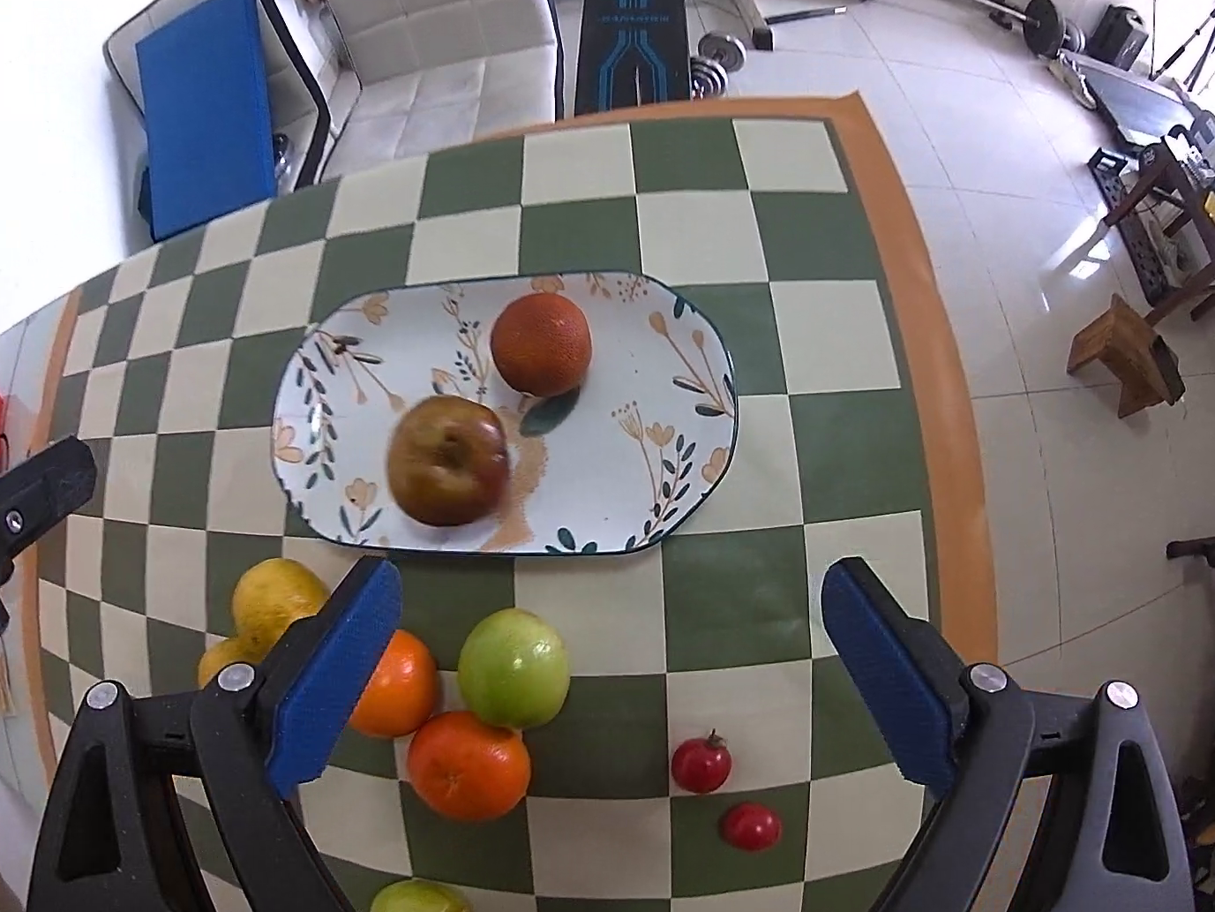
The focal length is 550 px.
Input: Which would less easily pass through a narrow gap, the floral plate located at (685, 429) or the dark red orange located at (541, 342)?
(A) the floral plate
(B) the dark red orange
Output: (A) the floral plate
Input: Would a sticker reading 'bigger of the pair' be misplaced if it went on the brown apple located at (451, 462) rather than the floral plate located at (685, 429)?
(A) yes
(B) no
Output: (A) yes
